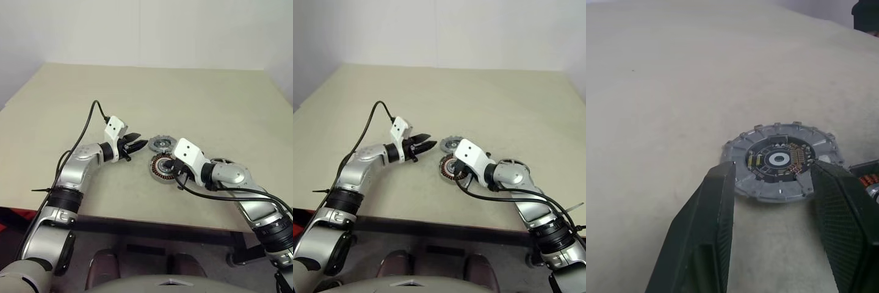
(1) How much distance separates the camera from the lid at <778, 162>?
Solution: 16.0 cm
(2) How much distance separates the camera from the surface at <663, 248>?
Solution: 6.3 cm
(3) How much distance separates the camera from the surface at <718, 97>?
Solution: 25.6 cm
